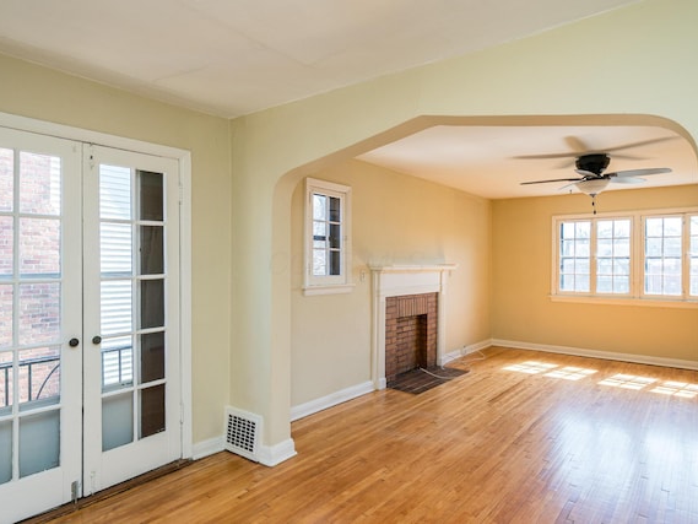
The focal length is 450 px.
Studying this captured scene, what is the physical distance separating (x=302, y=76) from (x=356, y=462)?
276 centimetres

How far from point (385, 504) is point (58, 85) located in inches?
129

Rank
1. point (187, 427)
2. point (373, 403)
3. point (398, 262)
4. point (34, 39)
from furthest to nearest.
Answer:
point (398, 262) > point (373, 403) > point (187, 427) > point (34, 39)

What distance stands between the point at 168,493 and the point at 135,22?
2773mm

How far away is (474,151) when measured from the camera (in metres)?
4.46

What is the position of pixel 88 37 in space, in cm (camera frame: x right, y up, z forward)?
(-134, 116, 229)

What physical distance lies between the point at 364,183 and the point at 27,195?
127 inches

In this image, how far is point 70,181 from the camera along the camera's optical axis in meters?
2.76

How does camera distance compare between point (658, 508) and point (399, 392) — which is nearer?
point (658, 508)

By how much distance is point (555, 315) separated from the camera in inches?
291

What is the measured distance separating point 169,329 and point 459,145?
3009 millimetres

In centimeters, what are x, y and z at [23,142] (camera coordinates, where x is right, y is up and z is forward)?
(-189, 69, 257)

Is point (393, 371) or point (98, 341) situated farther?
point (393, 371)

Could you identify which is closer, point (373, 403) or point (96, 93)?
point (96, 93)

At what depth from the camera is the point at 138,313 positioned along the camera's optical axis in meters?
3.12

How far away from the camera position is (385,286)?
5.31m

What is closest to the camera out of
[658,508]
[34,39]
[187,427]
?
[34,39]

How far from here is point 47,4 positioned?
1986mm

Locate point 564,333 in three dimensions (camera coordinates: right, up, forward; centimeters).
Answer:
(353, -116, 730)

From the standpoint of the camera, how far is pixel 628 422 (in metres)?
4.23

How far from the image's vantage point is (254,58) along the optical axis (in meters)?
2.54

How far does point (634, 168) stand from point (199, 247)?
4.94 meters

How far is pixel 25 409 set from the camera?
103 inches
